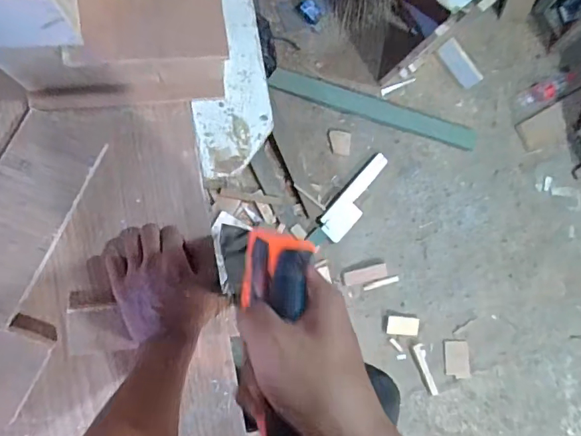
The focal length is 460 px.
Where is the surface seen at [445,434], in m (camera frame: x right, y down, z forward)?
(0.450, 0.625, 1.307)

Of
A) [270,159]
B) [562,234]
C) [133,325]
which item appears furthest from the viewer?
[562,234]

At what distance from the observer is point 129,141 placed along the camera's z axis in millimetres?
512

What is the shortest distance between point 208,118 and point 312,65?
0.839 metres

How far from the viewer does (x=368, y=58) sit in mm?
1300

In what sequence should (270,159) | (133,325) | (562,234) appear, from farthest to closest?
(562,234), (270,159), (133,325)

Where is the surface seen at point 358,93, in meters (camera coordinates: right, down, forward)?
(0.194, -0.355, 1.307)

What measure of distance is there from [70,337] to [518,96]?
1.381m

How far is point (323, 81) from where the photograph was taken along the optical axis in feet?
4.258

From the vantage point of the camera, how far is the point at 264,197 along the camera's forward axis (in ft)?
4.128

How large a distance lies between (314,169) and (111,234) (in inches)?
33.47

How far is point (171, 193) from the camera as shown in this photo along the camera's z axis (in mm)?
520

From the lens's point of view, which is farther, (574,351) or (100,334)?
(574,351)

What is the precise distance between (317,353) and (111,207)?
34.6cm

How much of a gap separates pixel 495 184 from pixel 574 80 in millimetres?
392

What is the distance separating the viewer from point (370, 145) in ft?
4.293

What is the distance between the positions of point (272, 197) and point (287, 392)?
41.00 inches

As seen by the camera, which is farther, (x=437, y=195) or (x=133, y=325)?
(x=437, y=195)

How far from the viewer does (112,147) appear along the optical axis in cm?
50.7

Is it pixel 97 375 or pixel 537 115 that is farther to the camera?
pixel 537 115

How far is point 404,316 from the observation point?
130.4 cm

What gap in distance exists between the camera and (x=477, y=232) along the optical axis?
1.349 meters

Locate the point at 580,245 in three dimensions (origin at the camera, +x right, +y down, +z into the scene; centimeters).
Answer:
(92.3, 8.8, 140.7)
